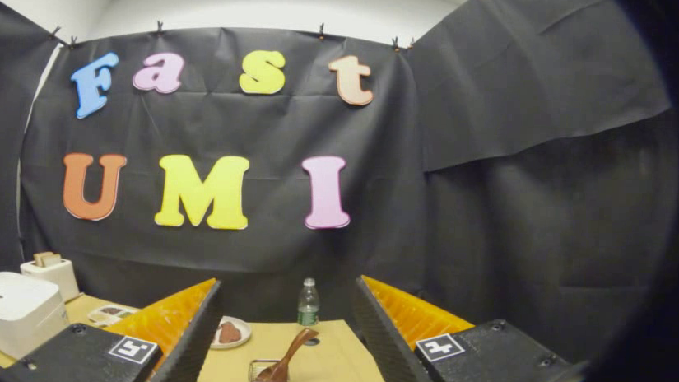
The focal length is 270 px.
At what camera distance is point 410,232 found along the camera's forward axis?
1086 mm

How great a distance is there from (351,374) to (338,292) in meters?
0.478

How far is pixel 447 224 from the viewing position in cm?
99.6

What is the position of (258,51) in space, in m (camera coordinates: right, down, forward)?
(-0.359, -0.761, 1.061)

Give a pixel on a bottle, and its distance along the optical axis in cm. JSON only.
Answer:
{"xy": [308, 303], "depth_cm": 72.5}

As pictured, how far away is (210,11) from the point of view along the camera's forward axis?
3.339ft

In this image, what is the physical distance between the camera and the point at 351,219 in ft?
3.402

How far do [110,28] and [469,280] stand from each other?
7.362 ft

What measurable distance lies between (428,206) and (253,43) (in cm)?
118.7

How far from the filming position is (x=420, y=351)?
7.5cm

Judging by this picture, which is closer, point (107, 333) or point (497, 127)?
point (107, 333)

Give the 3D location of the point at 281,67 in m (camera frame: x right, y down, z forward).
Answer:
(-0.248, -0.653, 1.084)

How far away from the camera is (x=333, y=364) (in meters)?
0.560

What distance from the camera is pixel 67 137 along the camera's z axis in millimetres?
669

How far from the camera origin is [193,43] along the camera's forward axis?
94.9cm

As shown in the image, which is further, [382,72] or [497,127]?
[382,72]

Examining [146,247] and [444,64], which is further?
[444,64]

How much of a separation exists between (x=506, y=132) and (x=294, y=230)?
34.39 inches
